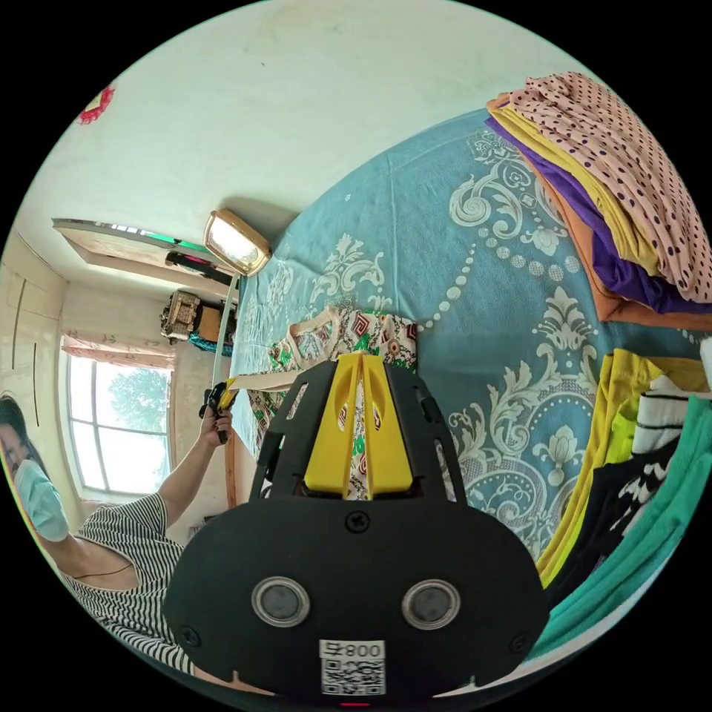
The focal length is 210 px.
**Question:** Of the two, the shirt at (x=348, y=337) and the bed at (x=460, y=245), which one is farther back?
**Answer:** the shirt

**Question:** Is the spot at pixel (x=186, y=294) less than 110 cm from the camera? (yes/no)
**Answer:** no

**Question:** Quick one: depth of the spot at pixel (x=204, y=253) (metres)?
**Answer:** 1.107 m

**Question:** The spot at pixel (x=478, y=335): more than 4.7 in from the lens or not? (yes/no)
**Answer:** yes

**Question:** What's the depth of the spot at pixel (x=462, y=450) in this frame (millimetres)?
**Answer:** 235 mm

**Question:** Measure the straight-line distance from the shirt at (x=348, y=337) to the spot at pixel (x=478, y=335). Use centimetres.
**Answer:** 24.8 cm

